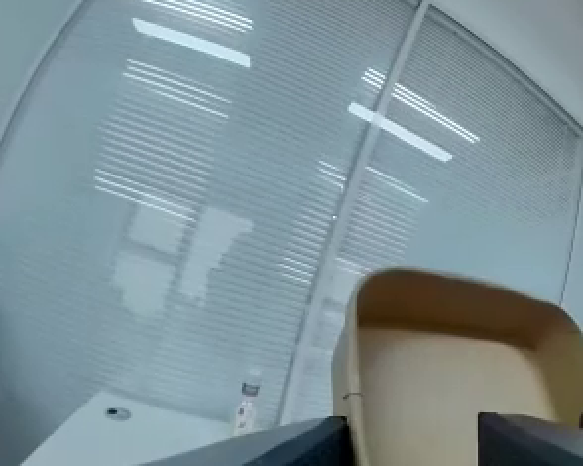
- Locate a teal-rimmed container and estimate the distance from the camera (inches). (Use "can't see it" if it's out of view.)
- can't see it
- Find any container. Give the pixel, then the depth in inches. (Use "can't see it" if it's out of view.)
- x=457, y=421, 4.0 inches
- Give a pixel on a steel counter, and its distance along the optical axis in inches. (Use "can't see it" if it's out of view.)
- can't see it
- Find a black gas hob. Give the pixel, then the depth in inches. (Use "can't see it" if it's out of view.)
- can't see it
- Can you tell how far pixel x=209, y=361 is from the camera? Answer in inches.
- 32.1 inches
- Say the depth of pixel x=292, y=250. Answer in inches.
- 34.2 inches
